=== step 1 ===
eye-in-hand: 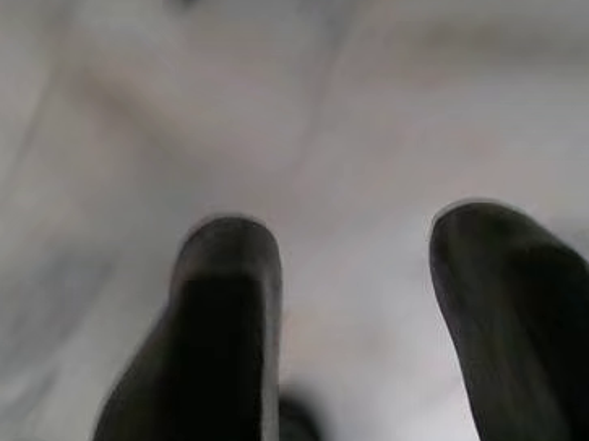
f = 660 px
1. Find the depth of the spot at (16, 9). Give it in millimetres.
771
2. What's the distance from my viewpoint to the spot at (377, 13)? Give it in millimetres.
646
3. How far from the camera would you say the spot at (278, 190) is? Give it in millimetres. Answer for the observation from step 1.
637
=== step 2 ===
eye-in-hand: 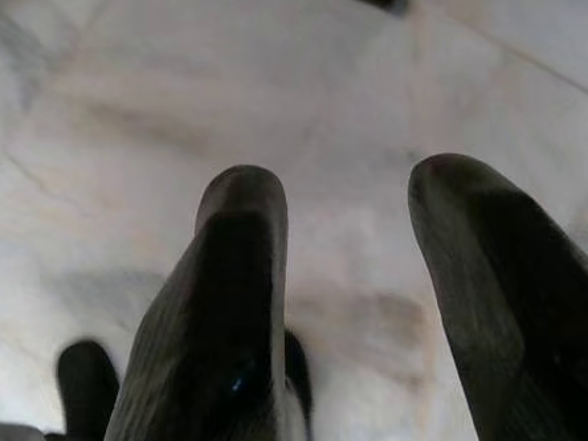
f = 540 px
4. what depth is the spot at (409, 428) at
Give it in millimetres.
611
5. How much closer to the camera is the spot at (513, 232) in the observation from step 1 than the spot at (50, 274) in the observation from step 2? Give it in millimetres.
567
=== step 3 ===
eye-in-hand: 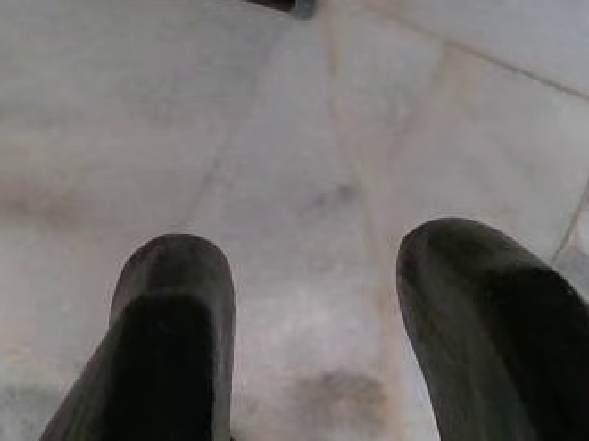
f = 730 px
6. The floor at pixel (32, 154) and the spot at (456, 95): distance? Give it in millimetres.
390
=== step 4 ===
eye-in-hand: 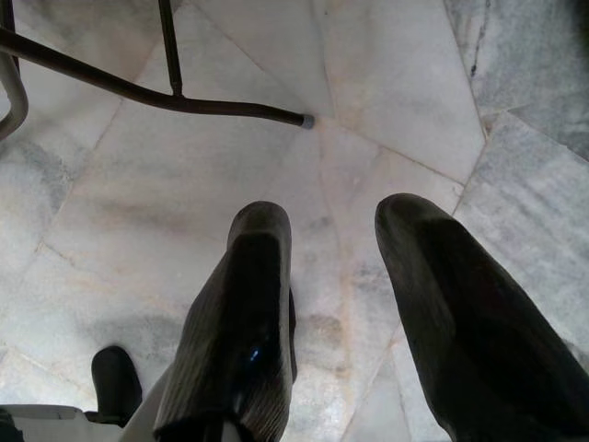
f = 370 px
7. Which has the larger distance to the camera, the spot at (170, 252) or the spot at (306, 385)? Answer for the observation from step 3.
spot at (306, 385)
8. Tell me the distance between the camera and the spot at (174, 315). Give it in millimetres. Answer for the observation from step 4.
632
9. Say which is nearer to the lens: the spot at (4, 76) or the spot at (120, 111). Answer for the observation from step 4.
spot at (4, 76)
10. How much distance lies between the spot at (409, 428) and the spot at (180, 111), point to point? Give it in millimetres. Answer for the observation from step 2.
448
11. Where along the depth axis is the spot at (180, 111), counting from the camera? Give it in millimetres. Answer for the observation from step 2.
639
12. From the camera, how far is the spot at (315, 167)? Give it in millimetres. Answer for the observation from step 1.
635
